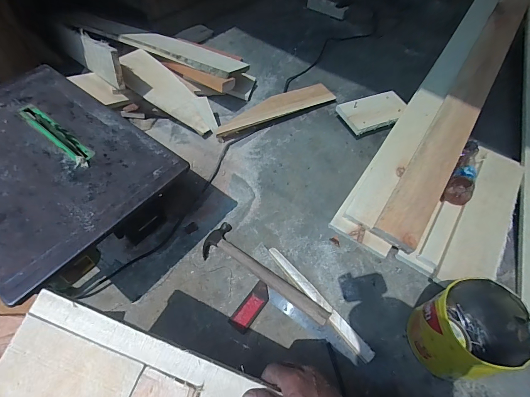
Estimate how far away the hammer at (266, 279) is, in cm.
66.2
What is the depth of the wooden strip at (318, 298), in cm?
64.5
